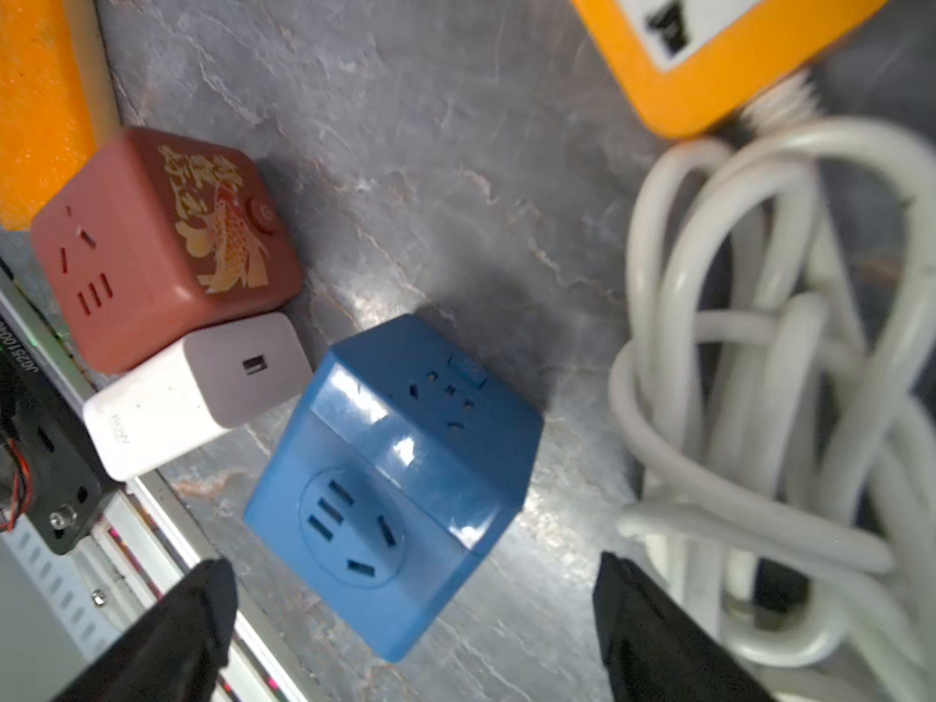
[request] Which sits further from the lens, the blue socket cube or the white charger?
[reply] white charger
[request] Determine the physical width of the white charger. I need it in cm. Just the number.
[reply] 2.9
[request] Check whether the width of the blue socket cube is under 12 cm.
[reply] Yes.
